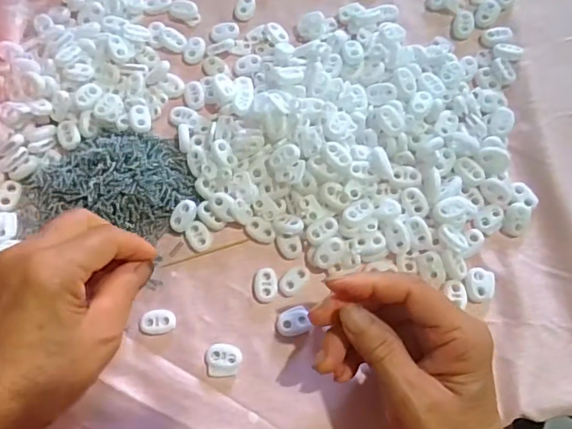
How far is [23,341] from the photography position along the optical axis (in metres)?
0.242

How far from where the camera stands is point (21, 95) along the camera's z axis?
36.3 centimetres

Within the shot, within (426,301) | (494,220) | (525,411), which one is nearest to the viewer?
(426,301)

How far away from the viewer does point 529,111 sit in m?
0.365

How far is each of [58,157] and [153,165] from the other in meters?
0.072

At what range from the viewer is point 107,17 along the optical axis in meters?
0.387

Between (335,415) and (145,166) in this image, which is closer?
(335,415)

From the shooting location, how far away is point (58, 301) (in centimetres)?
24.9

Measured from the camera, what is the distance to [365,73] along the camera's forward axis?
0.368m

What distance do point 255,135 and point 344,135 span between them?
60 mm

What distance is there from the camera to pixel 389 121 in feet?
1.133

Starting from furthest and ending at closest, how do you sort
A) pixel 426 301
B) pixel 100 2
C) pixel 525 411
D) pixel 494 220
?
pixel 100 2 > pixel 494 220 > pixel 525 411 > pixel 426 301

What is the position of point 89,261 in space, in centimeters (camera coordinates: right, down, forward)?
(-10.4, 2.5, 26.7)

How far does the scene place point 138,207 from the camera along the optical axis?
34.2 cm

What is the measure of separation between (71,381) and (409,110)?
10.58 inches

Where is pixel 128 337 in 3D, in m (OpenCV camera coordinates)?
(-0.102, 0.079, 0.326)

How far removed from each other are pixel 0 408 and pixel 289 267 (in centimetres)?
17.8

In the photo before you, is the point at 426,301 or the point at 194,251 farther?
the point at 194,251

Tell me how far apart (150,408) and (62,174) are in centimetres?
16.8

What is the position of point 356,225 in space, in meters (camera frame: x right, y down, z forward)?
(0.046, 0.007, 0.329)

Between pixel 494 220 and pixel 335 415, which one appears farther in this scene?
pixel 494 220

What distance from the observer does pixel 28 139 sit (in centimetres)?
35.4
